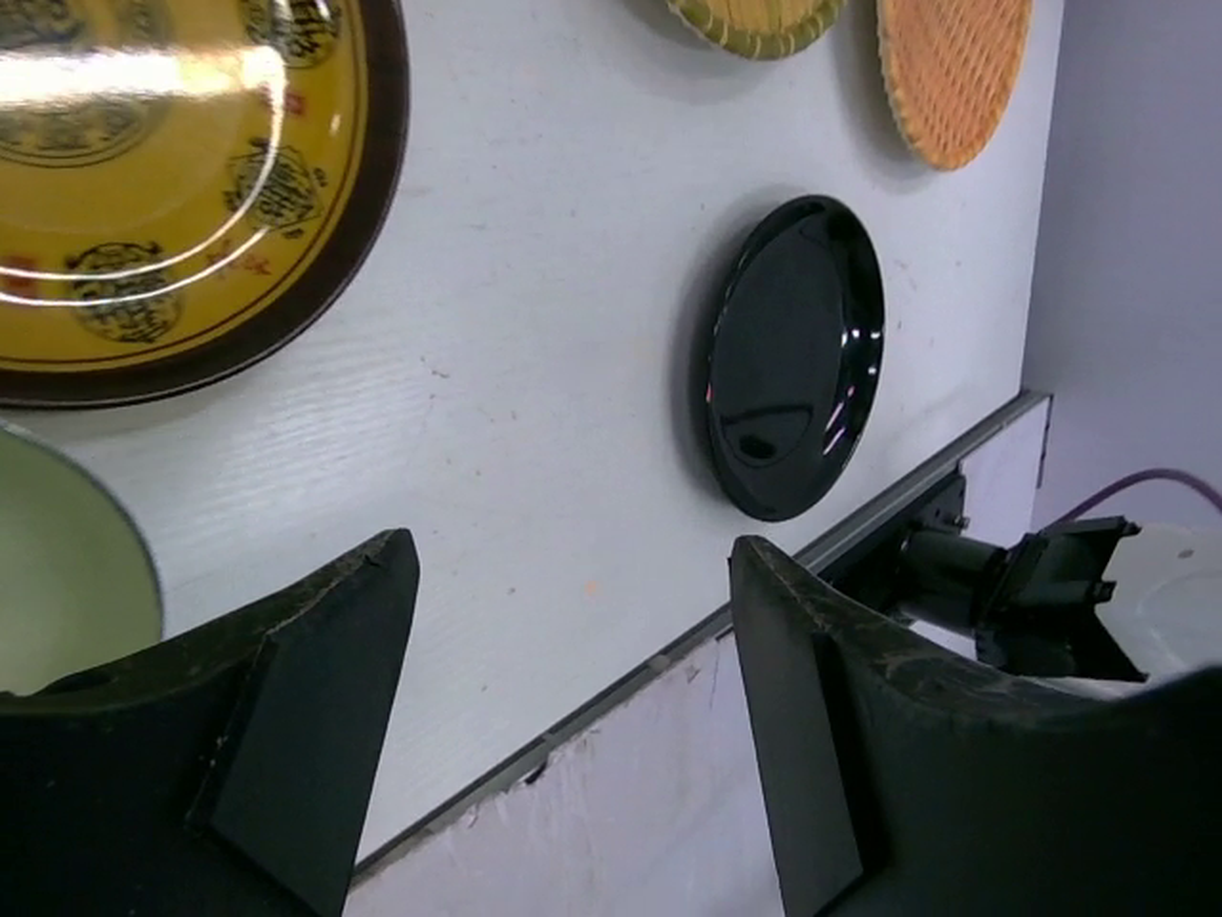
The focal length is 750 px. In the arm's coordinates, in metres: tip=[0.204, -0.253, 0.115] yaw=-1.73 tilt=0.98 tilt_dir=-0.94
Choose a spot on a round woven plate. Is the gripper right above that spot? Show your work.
Round woven plate: pixel (951, 52)
Spot straight below the gripper: (334, 466)
Gap right in the image ≈ 0.353 m
Gap up in the image ≈ 0.170 m
Image right, in the arm's axes = (cos(yaw), sin(yaw)) = (cos(-1.73), sin(-1.73)) = (-0.159, -0.987)
Image up, in the arm's axes = (-sin(yaw), cos(yaw)) = (0.987, -0.159)
Move = gap right · image right + gap up · image up = 0.353 · (-0.159, -0.987) + 0.170 · (0.987, -0.159) = (0.112, -0.375) m
Goal = tip + move = (0.204, -0.253) + (0.112, -0.375) = (0.316, -0.628) m
Distance to move = √(0.112² + (-0.375)²) = 0.391 m
Lined up (within 0.02 m)? 0.391 ≥ 0.02, so no
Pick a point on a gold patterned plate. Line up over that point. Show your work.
Gold patterned plate: pixel (201, 153)
Spot straight below the gripper: (334, 466)
Gap right in the image ≈ -0.029 m
Gap up in the image ≈ 0.080 m
Image right, in the arm's axes = (cos(yaw), sin(yaw)) = (cos(-1.73), sin(-1.73)) = (-0.159, -0.987)
Image up, in the arm's axes = (-sin(yaw), cos(yaw)) = (0.987, -0.159)
Move = gap right · image right + gap up · image up = -0.029 · (-0.159, -0.987) + 0.080 · (0.987, -0.159) = (0.084, 0.016) m
Goal = tip + move = (0.204, -0.253) + (0.084, 0.016) = (0.288, -0.237) m
Distance to move = √(0.084² + 0.016²) = 0.086 m
Lined up to begin with (within 0.02 m)? 0.086 ≥ 0.02, so no
